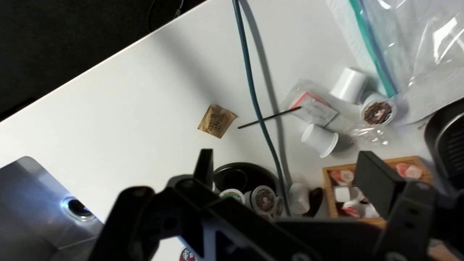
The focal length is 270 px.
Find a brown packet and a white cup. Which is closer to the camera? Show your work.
Brown packet: pixel (216, 121), depth ≈ 48.2 cm
White cup: pixel (320, 139), depth ≈ 43.6 cm
Depths: 43.6 < 48.2
Closer: white cup
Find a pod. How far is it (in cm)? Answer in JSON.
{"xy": [378, 113], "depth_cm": 40.0}
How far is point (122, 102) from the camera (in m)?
0.48
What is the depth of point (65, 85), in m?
0.48
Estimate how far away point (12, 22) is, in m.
1.33
